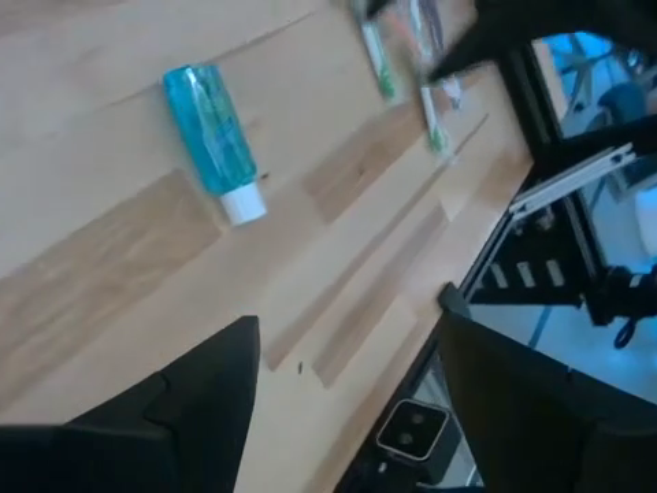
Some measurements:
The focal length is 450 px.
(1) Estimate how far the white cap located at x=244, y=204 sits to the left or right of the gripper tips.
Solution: Best guess: 5.1 centimeters to the left.
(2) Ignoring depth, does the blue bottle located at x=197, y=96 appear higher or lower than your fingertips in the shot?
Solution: The blue bottle located at x=197, y=96 is higher in the shot.
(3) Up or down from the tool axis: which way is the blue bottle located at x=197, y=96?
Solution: It's up.
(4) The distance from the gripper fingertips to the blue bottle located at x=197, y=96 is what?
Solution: 18.3 centimeters, roughly.
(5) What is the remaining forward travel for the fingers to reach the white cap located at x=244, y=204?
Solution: Looks like 15.1 centimeters.
